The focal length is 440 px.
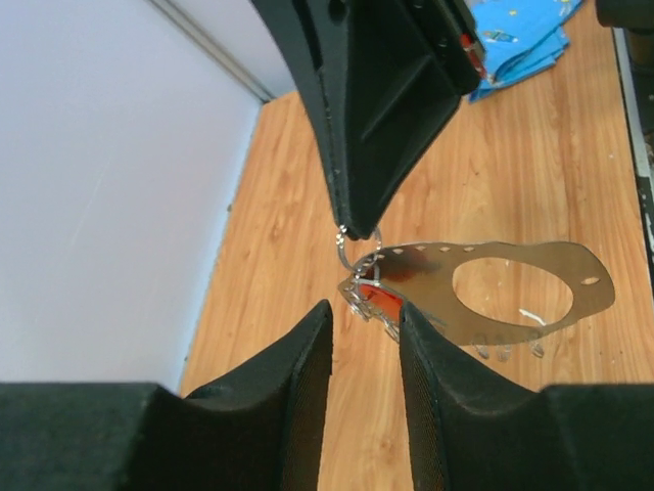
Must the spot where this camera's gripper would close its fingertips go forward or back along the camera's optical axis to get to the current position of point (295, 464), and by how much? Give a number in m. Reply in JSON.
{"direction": "back", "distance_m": 0.069}

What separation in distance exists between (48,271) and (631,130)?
80.2cm

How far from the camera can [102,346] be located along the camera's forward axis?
727mm

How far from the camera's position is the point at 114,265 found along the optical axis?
0.761 meters

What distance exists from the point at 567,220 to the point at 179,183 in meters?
0.691

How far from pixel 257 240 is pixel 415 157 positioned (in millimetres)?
662

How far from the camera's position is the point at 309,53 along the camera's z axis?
0.169 meters

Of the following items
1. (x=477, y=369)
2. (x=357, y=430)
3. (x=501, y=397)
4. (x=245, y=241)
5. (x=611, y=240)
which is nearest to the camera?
(x=501, y=397)

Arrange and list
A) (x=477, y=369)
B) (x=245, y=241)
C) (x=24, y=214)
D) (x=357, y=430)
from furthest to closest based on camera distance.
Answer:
(x=245, y=241) > (x=24, y=214) > (x=357, y=430) > (x=477, y=369)

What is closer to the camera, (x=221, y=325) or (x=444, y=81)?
(x=444, y=81)

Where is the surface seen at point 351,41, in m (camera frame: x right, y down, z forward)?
(0.009, -0.073, 0.158)

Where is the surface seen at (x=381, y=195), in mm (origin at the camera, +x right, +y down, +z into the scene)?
(21, -19, 169)

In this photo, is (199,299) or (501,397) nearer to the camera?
(501,397)

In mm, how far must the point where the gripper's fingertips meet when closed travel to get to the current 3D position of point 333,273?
513

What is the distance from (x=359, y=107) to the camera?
0.540ft

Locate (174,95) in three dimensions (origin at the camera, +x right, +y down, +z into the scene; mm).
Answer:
(-299, -295, 896)

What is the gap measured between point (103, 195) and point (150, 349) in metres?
0.270

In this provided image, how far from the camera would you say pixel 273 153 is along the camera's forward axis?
0.921 meters

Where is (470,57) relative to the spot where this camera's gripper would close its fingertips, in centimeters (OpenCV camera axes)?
(4.7, -9.8, 3.0)

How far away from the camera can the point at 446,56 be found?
17.9 centimetres

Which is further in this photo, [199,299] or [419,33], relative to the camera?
[199,299]

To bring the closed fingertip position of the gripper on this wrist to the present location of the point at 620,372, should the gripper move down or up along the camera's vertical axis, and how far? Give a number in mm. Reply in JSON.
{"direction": "down", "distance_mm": 96}

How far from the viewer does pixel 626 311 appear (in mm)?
392

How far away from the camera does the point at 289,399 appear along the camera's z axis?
0.246 feet

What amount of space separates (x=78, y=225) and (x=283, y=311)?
35.3cm

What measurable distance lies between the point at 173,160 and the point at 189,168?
35mm

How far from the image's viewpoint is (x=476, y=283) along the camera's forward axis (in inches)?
19.84
